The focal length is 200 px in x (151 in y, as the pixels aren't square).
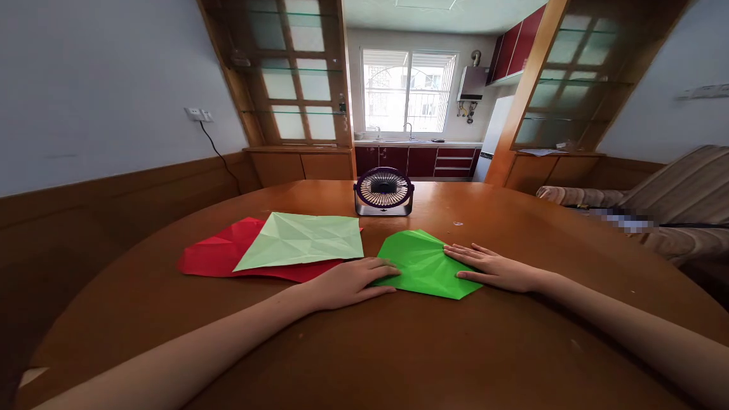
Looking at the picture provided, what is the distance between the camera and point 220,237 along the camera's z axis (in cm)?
48.5

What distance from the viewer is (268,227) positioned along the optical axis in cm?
48.1

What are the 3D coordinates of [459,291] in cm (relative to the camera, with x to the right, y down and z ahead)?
(14.7, 17.9, 29.2)

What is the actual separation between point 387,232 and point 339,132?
5.970ft

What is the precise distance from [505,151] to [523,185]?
0.467 metres

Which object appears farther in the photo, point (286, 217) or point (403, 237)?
point (286, 217)

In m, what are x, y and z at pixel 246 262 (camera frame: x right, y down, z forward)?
(-0.202, 0.135, 0.384)

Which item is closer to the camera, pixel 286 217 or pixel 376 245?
pixel 376 245

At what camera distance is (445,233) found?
468 mm

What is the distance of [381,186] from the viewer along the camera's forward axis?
0.554 m

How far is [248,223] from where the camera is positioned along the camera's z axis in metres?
0.550

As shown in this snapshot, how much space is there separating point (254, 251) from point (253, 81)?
202.8 centimetres

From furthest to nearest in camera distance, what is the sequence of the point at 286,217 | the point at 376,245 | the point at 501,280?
1. the point at 286,217
2. the point at 376,245
3. the point at 501,280

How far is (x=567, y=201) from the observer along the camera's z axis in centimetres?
129.6

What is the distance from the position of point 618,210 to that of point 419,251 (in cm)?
176.4

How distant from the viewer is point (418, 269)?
0.350m

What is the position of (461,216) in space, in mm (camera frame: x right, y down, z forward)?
(286, 45, 557)

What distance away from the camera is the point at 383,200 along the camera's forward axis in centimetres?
55.4

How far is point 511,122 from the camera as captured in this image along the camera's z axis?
1.646 metres

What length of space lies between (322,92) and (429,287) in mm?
2054

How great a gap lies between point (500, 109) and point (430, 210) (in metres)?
2.729

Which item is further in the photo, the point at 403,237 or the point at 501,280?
the point at 403,237

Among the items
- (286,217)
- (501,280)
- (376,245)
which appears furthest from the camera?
(286,217)
